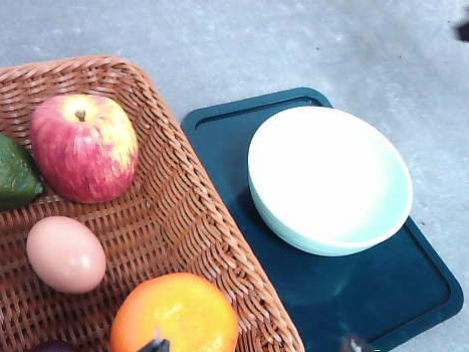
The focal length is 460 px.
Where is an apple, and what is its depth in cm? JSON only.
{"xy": [82, 135], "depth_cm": 29.8}
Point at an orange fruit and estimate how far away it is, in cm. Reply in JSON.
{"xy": [179, 306], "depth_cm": 26.9}
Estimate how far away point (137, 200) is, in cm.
36.6
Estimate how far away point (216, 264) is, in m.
0.320
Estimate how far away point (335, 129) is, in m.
0.412
